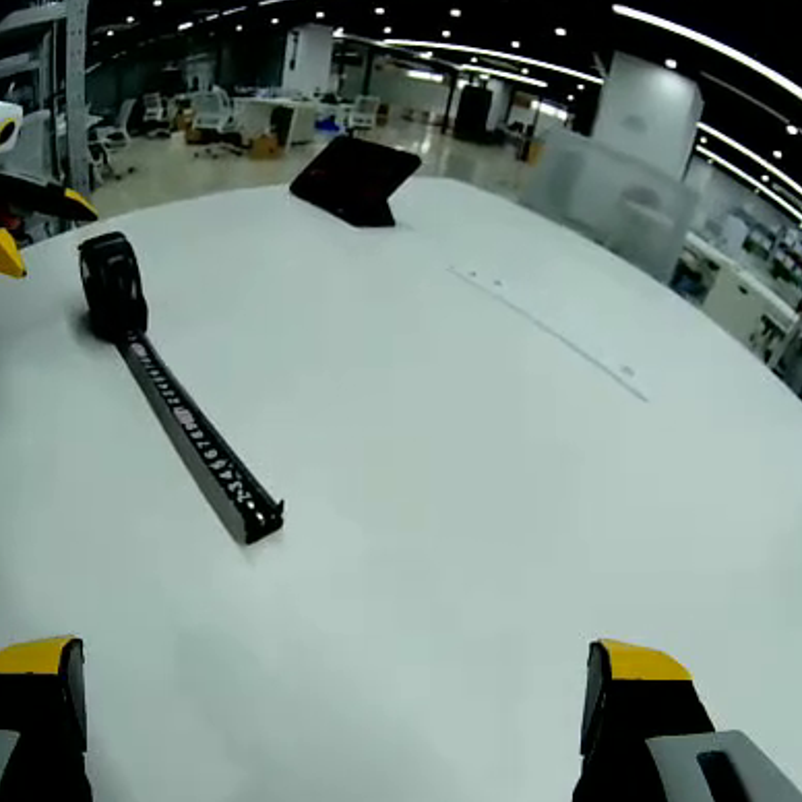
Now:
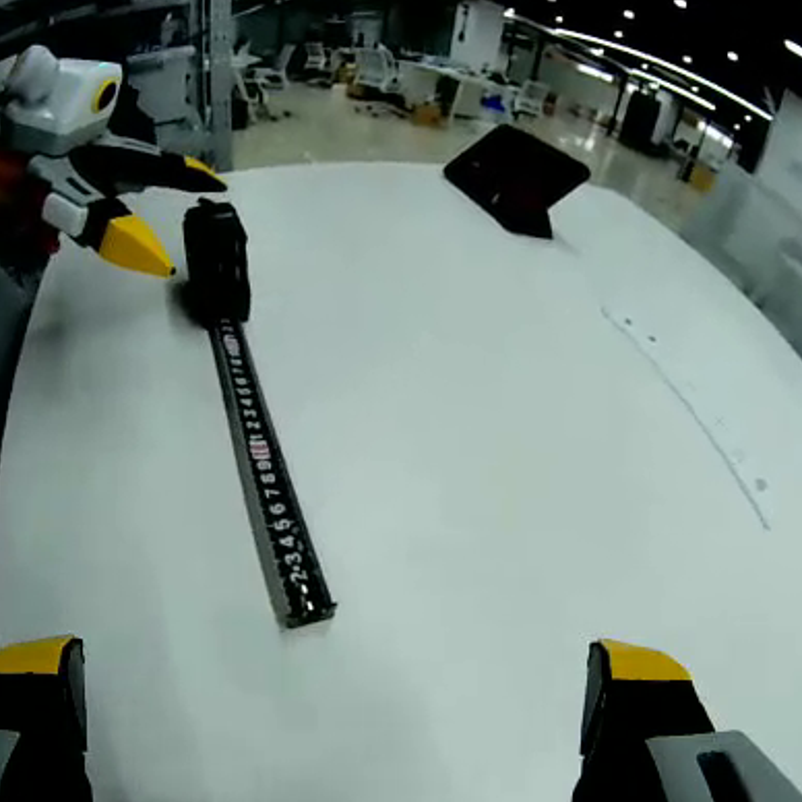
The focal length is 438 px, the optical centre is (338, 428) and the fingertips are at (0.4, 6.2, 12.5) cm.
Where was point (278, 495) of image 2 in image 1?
[214, 451]
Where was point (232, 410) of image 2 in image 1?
[154, 397]
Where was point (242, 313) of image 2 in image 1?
[142, 325]
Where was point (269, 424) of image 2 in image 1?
[189, 399]
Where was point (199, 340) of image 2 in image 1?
[109, 353]
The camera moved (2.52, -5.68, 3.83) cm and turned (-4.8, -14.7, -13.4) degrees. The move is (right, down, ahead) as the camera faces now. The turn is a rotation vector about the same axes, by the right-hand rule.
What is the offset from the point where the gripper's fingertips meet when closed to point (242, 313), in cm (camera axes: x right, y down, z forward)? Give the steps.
Match in image 1: (142, 325)
Lens distortion: too large to triangulate
Depth: about 32.9 cm
Right of the camera: about -7.5 cm
Down from the camera: about -9.0 cm
From the fingertips = (right, down, depth) - fingertips = (-7.5, -9.0, 32.9) - (0.4, 6.2, 12.5) = (-7.9, -15.2, 20.4) cm
Between the fingers? no
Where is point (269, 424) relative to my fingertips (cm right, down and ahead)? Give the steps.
Match in image 1: (189, 399)
Lens distortion: small
Corrected for the turn = (189, 399) rotated by (4.8, 14.7, 13.4) degrees = (319, 345)
Disparity in y = 345 - 424 = -79 px
Pixels from centre = 345 - 428 = -83 px
Depth = (focal length * move down - pixels from centre * move ahead) / disparity = (438 * (-5.68) - (-83) * 3.83) / (-79) = (-2487.84 - (-317.89)) / (-79) = -2169.95 / (-79) = 27.5 cm
Right of the camera = (x - centre x) * depth / focal length = (269 - 338) * 27.5 / 438 = -4.3 cm
Down from the camera = (y - centre y) * depth / focal length = (424 - 428) * 27.5 / 438 = -0.3 cm
From the fingertips = (right, down, depth) - fingertips = (-4.3, -0.3, 27.5) - (0.4, 6.2, 12.5) = (-4.7, -6.5, 15.0) cm
Between the fingers? no
